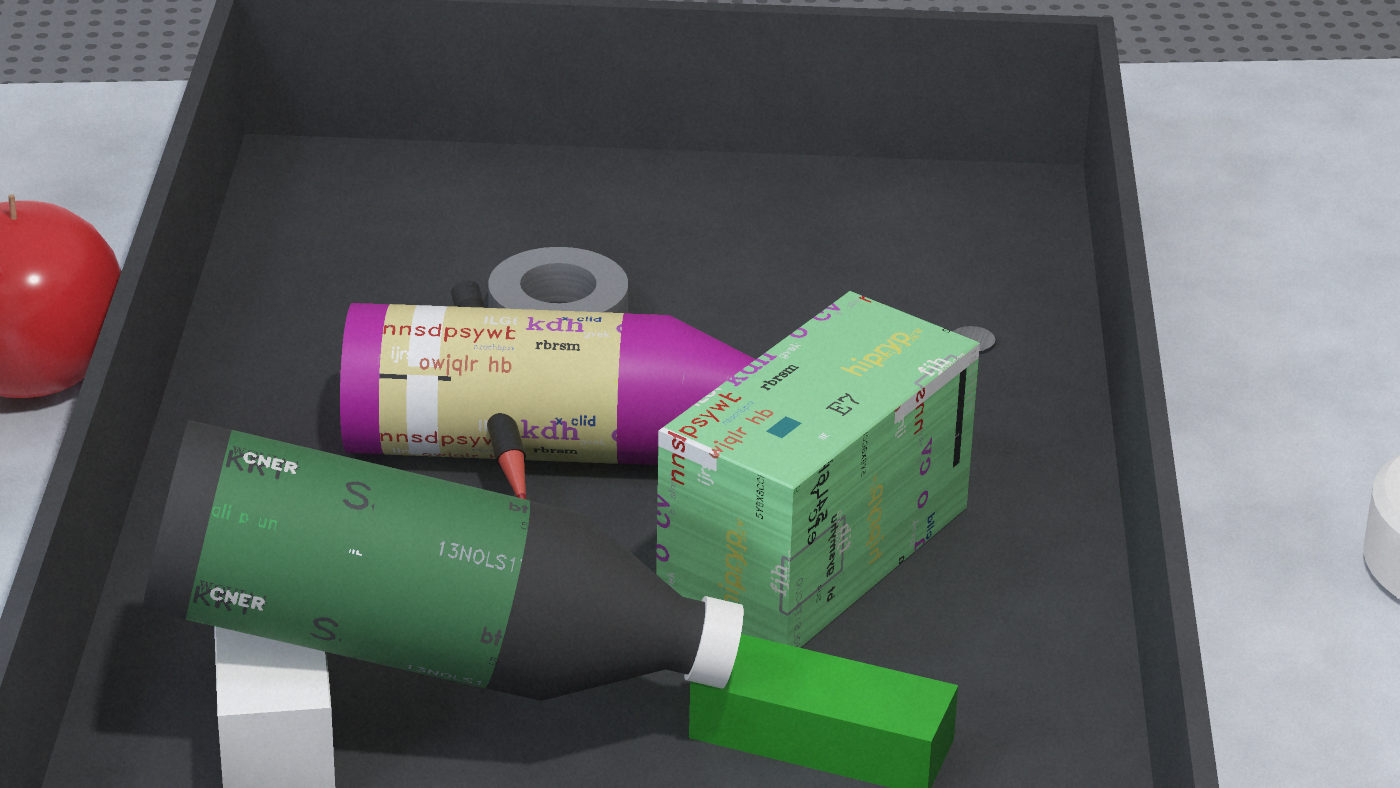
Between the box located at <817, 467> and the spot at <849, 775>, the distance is 110 mm.
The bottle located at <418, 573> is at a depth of 1124 mm.
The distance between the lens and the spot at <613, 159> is 1534 mm.
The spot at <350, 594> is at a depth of 1123 mm.
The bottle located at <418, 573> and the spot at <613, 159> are 445 mm apart.
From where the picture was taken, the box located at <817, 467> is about 1196 mm away.
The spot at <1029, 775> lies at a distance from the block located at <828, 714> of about 75 mm.
